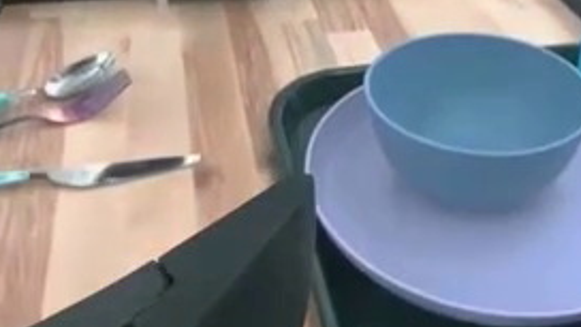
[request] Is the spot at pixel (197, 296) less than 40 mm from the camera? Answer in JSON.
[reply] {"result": false}
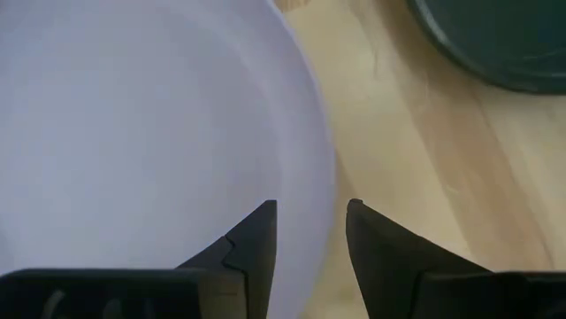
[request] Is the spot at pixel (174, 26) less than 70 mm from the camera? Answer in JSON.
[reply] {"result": false}
